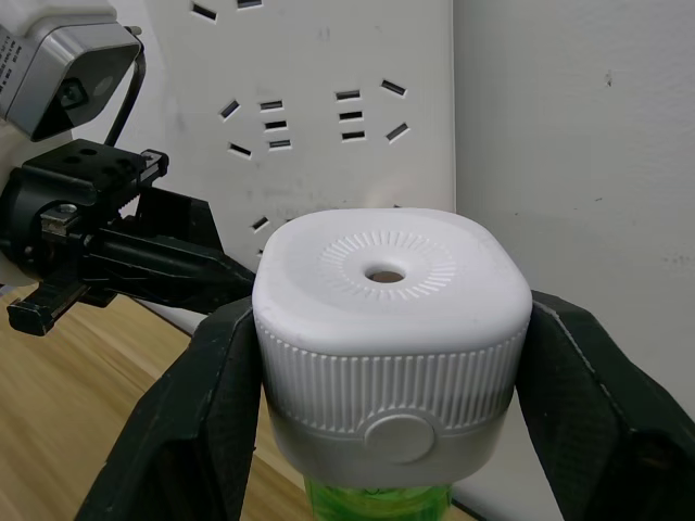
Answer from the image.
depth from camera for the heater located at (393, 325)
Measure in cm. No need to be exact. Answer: 7 cm.
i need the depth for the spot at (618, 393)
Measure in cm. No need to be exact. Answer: 6 cm.
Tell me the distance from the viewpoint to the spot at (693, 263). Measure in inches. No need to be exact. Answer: 6 in.
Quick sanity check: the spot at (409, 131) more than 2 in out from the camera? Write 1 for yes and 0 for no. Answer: 1
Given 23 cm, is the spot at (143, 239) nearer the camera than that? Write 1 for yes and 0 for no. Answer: 1
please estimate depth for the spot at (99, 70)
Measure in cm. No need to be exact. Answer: 14 cm.
